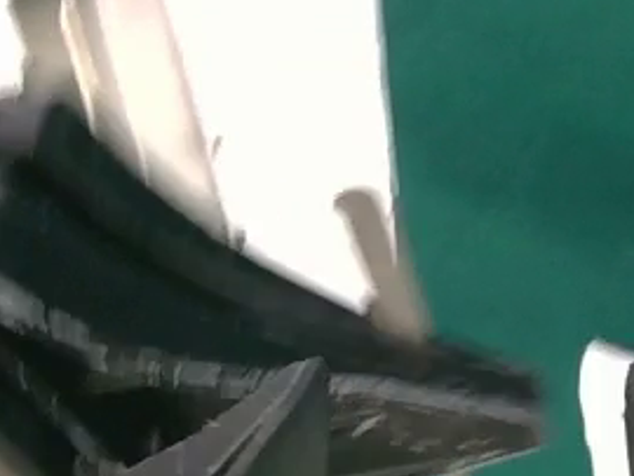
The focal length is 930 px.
In camera coordinates, point (595, 395) has a depth of 11.2 inches.
In camera coordinates, point (552, 71) has a depth of 10.5 inches.
In camera coordinates, point (111, 470) has a depth of 7.1 inches.
In camera coordinates, point (294, 298) has a depth of 7.7 inches.
In camera coordinates, point (461, 5) has a depth of 11.3 inches.
In camera coordinates, point (106, 364) has a depth of 6.5 inches.
Going straight from point (552, 71) to point (43, 329) covers 6.7 inches.
From where the picture was taken, point (43, 329) is about 6.2 inches away.
